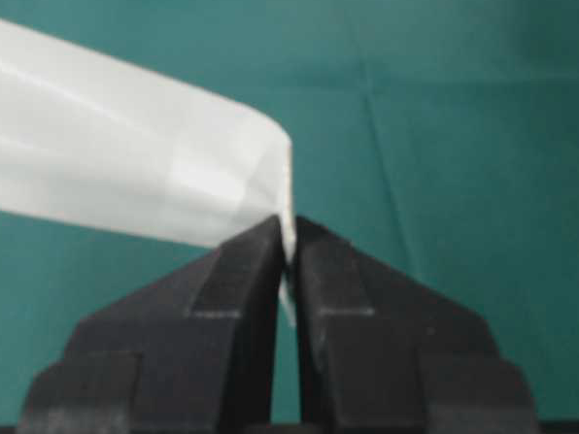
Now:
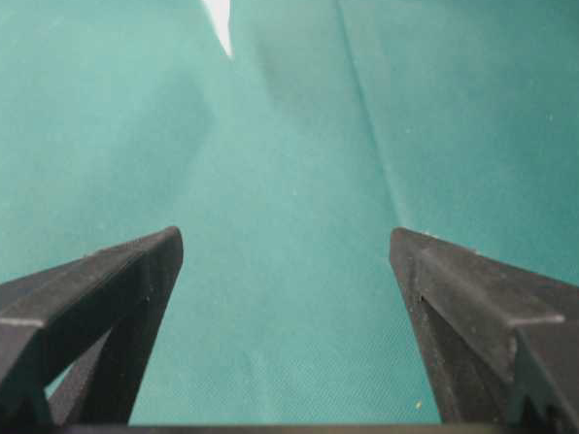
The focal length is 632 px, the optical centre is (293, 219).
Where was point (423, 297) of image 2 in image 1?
on the gripper
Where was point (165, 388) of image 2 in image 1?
out of view
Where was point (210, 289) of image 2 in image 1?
hidden
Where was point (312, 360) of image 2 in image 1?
out of view
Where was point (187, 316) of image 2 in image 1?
hidden
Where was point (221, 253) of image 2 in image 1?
hidden
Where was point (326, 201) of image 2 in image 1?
hidden
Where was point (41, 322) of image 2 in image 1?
on the gripper
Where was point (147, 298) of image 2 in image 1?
on the gripper
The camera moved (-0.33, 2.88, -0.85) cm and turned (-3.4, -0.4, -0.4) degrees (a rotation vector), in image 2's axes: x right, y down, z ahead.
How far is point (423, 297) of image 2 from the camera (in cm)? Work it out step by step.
Match in image 1: it moves with the camera, so can't triangulate
Depth by eye ≈ 13.2 cm
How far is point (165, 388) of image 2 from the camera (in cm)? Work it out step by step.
Match in image 1: out of view, so can't triangulate
Depth by eye ≈ 26.6 cm
